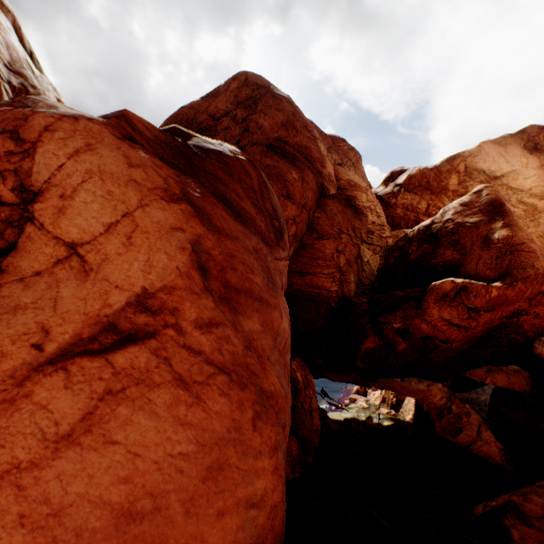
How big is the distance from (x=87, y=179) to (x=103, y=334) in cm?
408

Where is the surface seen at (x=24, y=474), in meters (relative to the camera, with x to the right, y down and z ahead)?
(-4.03, 3.30, 4.42)

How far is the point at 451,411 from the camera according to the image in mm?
17906

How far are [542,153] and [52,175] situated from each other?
42167 millimetres

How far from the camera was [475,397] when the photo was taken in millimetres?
37906

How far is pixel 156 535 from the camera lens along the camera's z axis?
17.0 feet

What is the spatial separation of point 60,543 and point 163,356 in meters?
3.24

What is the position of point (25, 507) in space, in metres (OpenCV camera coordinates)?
(-3.92, 3.76, 4.33)

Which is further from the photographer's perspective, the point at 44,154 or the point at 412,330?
the point at 412,330

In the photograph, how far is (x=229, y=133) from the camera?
23453mm

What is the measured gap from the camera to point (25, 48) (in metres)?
17.1

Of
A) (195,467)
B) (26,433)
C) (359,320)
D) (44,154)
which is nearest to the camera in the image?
(26,433)

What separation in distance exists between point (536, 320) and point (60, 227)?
23.9 m

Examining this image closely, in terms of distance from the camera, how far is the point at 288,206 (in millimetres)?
19859

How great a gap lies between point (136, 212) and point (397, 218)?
33360 mm

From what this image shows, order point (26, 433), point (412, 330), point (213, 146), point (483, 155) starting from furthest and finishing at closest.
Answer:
point (483, 155), point (412, 330), point (213, 146), point (26, 433)

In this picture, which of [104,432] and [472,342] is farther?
[472,342]

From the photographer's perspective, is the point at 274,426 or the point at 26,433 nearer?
the point at 26,433

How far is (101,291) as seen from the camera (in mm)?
6363

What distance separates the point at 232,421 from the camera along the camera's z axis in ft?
21.9

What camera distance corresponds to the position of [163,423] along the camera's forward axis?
227 inches

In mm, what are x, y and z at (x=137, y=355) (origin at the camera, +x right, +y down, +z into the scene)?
(-2991, 1859, 6039)

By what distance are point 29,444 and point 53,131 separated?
757cm
